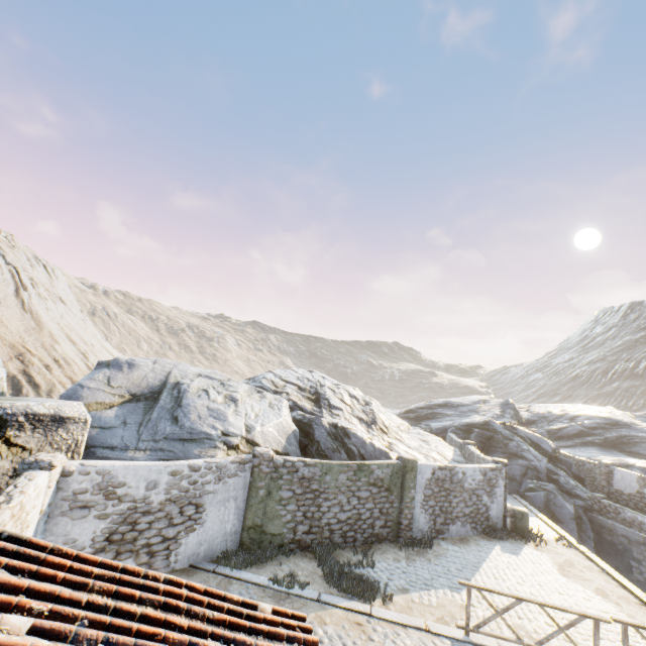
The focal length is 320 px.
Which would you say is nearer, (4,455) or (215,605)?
(215,605)

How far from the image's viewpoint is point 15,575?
253cm

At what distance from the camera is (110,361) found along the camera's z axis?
14.8 metres

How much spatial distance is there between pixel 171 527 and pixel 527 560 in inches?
532

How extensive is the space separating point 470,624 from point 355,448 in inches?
290

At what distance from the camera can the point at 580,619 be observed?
7887 mm

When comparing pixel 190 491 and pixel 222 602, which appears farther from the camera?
pixel 190 491

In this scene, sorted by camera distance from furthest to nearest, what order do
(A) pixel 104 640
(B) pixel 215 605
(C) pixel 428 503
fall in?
1. (C) pixel 428 503
2. (B) pixel 215 605
3. (A) pixel 104 640

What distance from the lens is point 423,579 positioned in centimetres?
1054

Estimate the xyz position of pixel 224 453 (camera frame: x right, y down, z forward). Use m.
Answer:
(-3.49, 4.63, 11.45)

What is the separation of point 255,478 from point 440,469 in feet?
27.1

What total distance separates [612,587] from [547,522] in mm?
5975

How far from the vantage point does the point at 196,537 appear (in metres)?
9.76

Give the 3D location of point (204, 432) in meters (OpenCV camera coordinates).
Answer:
(-4.34, 4.01, 11.82)

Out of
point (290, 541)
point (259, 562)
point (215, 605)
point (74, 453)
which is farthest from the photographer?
point (290, 541)

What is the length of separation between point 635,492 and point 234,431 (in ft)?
79.0

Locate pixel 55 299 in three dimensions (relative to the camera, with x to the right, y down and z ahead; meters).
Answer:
(-30.36, -2.69, 36.59)

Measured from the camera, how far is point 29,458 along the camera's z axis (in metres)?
7.43

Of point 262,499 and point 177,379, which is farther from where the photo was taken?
point 177,379

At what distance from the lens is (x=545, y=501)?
20.8 meters

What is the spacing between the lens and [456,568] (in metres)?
11.5

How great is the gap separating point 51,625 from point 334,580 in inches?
373

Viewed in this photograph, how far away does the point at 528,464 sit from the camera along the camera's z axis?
74.1 ft
